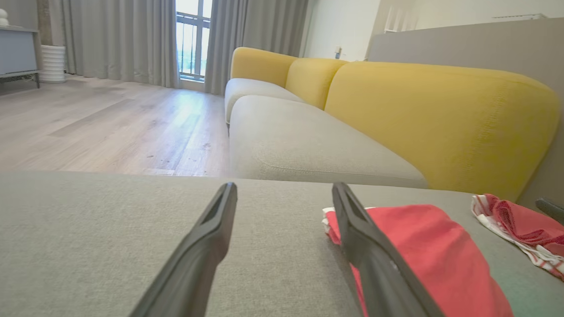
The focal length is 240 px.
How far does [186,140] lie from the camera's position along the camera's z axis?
160.0 cm

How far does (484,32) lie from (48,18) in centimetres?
357.2

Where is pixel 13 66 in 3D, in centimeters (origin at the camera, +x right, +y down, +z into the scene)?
(-214.1, -73.8, 185.6)

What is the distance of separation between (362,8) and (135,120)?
1.959 metres

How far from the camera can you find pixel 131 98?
2.424 metres

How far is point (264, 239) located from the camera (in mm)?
266

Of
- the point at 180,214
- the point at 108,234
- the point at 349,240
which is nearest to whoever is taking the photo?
the point at 349,240

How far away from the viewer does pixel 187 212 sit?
0.959 feet

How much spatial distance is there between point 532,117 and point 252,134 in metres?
0.815

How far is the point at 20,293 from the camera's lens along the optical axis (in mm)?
167

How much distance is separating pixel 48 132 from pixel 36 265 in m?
1.605

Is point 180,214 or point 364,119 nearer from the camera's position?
point 180,214

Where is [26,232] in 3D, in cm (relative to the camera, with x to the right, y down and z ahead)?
(-25.1, 7.3, 22.4)

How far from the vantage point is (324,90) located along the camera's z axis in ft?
5.757

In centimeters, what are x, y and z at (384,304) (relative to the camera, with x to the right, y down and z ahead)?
(2.6, 3.7, 5.9)

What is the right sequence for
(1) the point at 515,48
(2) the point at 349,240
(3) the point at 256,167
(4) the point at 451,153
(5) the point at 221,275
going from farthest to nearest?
(1) the point at 515,48 → (4) the point at 451,153 → (3) the point at 256,167 → (5) the point at 221,275 → (2) the point at 349,240

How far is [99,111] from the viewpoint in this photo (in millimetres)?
1867

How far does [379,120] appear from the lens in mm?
1095

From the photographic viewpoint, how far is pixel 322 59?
6.569 ft

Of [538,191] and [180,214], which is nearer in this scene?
[180,214]

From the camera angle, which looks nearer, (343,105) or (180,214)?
(180,214)

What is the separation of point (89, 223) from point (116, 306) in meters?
0.120

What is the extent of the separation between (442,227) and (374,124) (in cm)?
93.4
